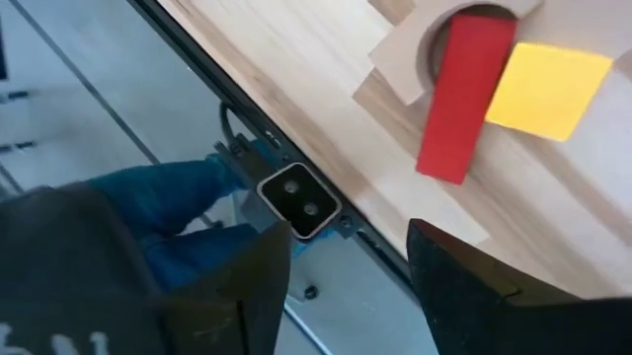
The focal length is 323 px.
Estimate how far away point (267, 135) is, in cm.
22.4
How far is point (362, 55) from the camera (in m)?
0.171
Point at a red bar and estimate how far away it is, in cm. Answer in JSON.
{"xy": [464, 99], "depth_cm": 13.6}
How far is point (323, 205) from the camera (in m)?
0.195
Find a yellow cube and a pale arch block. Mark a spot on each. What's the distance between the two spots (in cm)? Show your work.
Yellow cube: pixel (548, 90), depth ≈ 11.3 cm
Pale arch block: pixel (405, 59), depth ≈ 13.5 cm
Offset in the image plane ≈ 4.9 cm
Depth offset = 13.5 − 11.3 = 2.2 cm
Straight-line distance = √(offset in the image plane² + depth offset²) = √(4.9² + 2.2²) = 5.4 cm
